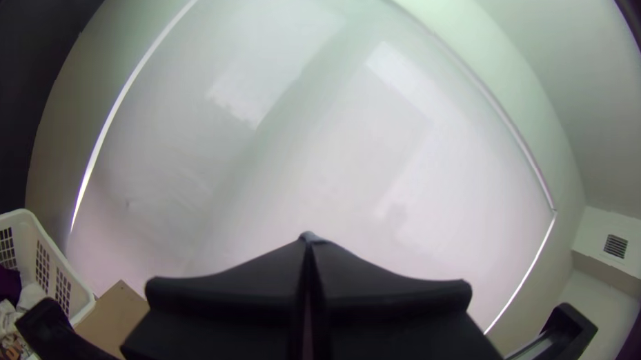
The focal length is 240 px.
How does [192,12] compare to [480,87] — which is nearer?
[192,12]

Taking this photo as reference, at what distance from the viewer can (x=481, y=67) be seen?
69.8cm

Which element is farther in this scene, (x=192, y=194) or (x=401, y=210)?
(x=401, y=210)

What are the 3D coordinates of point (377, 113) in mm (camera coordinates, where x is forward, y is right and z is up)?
(666, 167, 195)

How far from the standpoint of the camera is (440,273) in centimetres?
73.8

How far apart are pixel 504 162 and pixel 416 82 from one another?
1.651 ft

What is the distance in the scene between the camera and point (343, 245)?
0.68 meters

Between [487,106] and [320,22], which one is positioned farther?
[487,106]

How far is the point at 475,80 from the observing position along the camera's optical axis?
705 mm

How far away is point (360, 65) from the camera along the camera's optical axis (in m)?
0.65

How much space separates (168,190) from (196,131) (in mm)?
197

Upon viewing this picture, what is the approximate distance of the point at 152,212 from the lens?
59.4cm

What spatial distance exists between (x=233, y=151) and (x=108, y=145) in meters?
0.49

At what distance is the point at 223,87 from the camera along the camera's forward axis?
60.5 centimetres

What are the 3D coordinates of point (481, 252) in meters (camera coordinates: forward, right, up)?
(0.761, 0.651, -0.284)

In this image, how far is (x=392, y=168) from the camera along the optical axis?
68.3cm

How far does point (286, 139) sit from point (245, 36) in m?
0.35

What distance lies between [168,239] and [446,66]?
1090mm

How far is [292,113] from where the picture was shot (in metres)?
0.64

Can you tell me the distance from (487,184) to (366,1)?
79.1cm

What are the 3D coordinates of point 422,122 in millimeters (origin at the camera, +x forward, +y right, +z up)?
(687, 323, 181)
